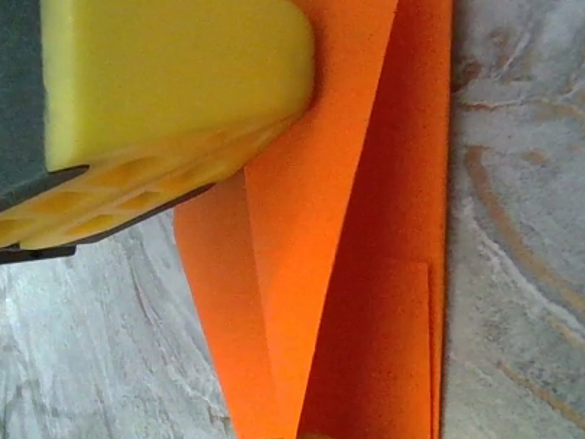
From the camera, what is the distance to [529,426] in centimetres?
7.0

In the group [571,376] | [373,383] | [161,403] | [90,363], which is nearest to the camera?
[571,376]

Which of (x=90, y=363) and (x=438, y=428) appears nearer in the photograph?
(x=438, y=428)

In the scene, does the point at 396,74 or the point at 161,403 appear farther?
the point at 161,403

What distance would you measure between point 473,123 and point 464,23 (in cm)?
1.5

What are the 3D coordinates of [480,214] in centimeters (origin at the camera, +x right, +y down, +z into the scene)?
(2.6, -0.1, 7.8)

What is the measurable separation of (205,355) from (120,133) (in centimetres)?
8.3

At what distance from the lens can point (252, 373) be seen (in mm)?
118

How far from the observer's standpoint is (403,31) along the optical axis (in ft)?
0.28

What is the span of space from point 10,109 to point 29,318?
0.936 ft

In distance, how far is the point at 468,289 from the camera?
7.9cm

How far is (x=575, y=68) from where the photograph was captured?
0.224ft

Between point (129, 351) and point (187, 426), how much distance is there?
0.157 feet

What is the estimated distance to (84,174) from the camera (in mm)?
75

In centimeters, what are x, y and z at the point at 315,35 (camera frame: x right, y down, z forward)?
(0.4, -2.9, 9.2)

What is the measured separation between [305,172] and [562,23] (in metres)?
0.04

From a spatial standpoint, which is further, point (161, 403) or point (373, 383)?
point (161, 403)

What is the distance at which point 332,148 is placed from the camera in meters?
0.09

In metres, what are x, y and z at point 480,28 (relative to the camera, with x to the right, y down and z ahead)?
(0.026, -0.026, 0.080)

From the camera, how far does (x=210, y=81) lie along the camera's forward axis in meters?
0.08

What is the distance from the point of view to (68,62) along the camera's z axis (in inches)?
2.73

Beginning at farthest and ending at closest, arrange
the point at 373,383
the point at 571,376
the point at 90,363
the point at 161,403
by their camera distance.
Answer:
the point at 90,363 > the point at 161,403 > the point at 373,383 > the point at 571,376
